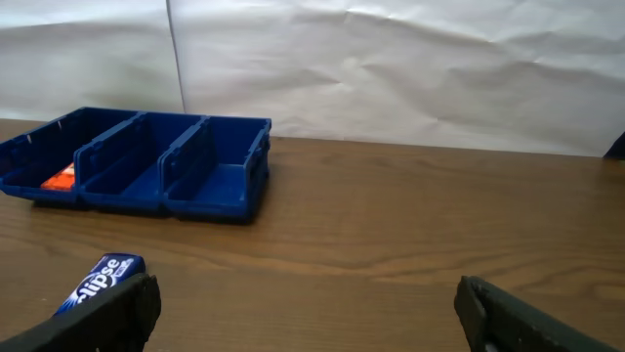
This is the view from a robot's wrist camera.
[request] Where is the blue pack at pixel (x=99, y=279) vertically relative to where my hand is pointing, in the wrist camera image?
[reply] Down 13.3 cm
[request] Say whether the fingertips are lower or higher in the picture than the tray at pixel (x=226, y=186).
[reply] Lower
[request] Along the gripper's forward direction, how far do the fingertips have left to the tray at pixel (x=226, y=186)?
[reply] 31.9 cm
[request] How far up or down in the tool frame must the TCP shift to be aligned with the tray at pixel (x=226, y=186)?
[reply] Down 15.0 cm
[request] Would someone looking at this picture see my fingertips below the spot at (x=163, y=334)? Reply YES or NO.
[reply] NO
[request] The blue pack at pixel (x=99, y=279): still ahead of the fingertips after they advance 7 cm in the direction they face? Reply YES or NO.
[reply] YES
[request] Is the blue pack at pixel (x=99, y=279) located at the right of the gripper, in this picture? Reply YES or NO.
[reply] NO
